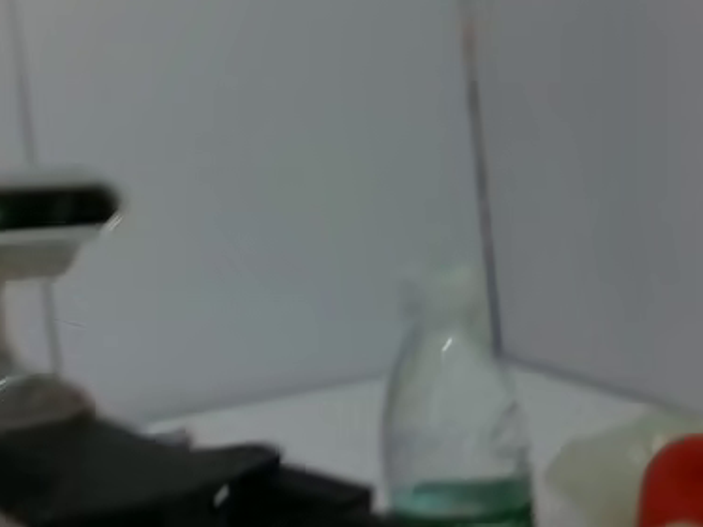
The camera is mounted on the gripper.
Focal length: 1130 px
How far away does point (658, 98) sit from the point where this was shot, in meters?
0.814 meters.

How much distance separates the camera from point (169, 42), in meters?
0.915 meters.

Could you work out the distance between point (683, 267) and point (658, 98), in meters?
0.122 meters.

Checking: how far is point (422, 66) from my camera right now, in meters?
1.008 meters.

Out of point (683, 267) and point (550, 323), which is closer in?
Point (683, 267).

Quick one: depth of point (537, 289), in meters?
0.989 meters.

